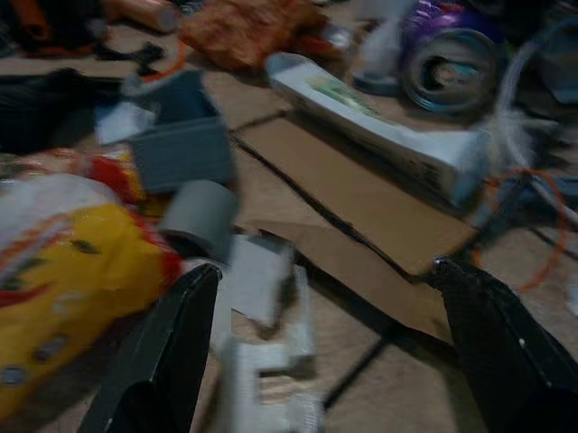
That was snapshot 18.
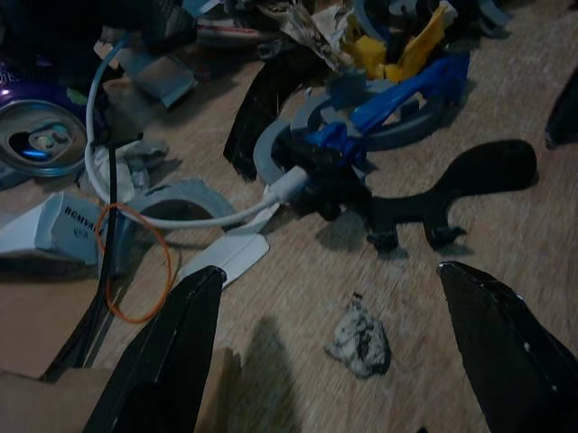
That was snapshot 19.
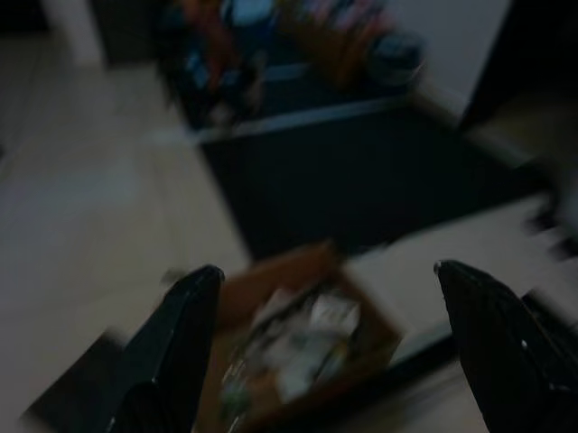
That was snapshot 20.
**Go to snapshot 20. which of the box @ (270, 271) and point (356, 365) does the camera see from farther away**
The box @ (270, 271), it's more distant.

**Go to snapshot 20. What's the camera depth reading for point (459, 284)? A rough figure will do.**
10 centimetres or so.

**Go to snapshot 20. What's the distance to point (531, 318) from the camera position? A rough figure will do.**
Depth: 8 centimetres.

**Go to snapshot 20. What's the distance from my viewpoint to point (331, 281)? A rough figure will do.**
Around 95 centimetres.

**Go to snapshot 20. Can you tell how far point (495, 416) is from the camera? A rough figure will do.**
Around 8 centimetres.

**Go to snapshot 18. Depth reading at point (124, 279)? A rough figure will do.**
Roughly 12 centimetres from the viewpoint.

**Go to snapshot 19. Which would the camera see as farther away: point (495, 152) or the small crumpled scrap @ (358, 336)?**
point (495, 152)

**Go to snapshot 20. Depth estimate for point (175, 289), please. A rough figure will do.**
Point (175, 289) sits about 9 centimetres away.

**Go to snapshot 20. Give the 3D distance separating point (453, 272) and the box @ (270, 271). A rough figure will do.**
Just about 80 centimetres.

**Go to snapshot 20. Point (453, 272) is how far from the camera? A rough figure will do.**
Depth: 11 centimetres.

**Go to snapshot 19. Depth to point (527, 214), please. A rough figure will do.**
Approximately 15 centimetres.

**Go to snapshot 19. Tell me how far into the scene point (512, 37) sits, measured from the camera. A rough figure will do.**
Looks like 23 centimetres.

